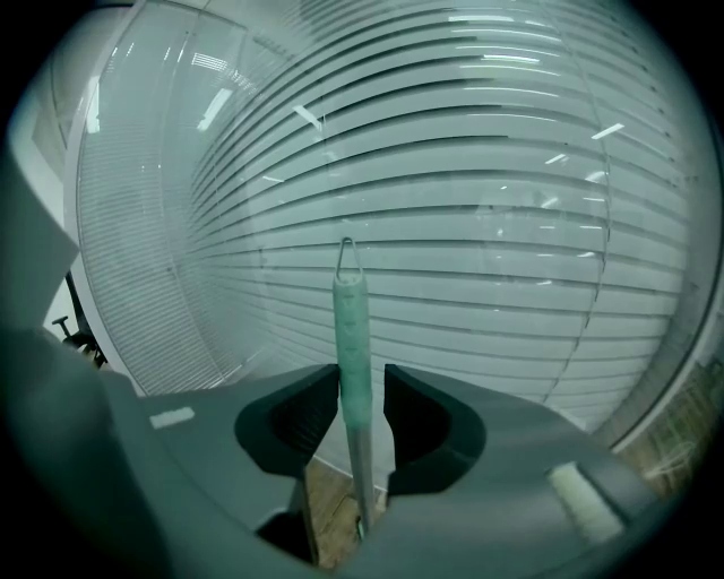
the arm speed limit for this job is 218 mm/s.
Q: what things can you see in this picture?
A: a green-handled tool with a metal shaft held between black gripper fingers, window blinds behind glass, and a bit of wood-look floor.
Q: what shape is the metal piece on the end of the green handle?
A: a narrow, pointed loop
Q: Any idea how far the handle at pixel (352, 327) is from point (234, 368)? Answer in centimeters.
A: 61.3
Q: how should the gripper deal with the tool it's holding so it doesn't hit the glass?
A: keep a firm grip on it and move slowly, keeping the tip clear of the glass.
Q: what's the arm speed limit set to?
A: 218 mm/s
Q: Could you estimate how far the handle at pixel (352, 327) is from the camera? Answer in centimeters.
A: 9.4
